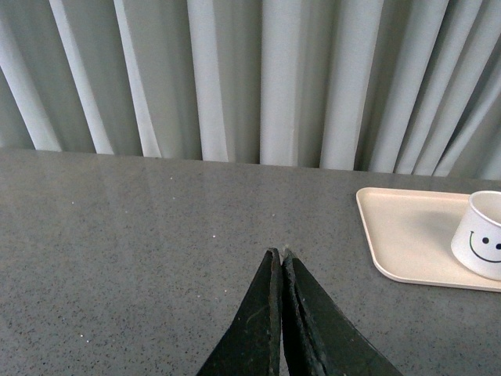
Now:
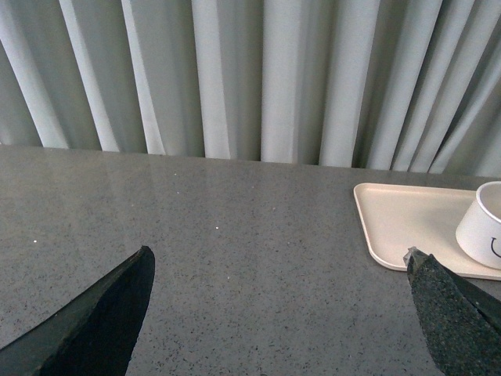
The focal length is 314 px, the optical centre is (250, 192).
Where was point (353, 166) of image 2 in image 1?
[355, 169]
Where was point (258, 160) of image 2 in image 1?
[257, 162]
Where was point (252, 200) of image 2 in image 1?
[250, 206]
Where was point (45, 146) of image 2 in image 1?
[36, 148]
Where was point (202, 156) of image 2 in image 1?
[199, 158]
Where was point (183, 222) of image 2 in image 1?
[179, 230]
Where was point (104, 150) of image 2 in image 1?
[98, 152]
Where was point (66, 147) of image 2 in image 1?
[58, 150]
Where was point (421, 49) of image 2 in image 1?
[427, 48]
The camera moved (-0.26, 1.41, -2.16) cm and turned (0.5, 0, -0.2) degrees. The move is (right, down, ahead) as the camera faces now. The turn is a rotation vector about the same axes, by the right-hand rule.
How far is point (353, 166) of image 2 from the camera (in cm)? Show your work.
Match in image 1: (355, 169)
Lens distortion: small
Corrected for the turn = (355, 169) rotated by (-0.5, 0, 0.2) degrees = (355, 172)
Parallax in y = 172 - 166 = 6 px, too small to triangulate
Depth ≈ 72.8 cm
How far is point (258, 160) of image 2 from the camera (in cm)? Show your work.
Match in image 1: (257, 162)
Lens distortion: small
Corrected for the turn = (257, 162) rotated by (-0.5, 0, 0.2) degrees = (257, 165)
Parallax in y = 165 - 160 = 5 px, too small to triangulate
Depth ≈ 74.9 cm
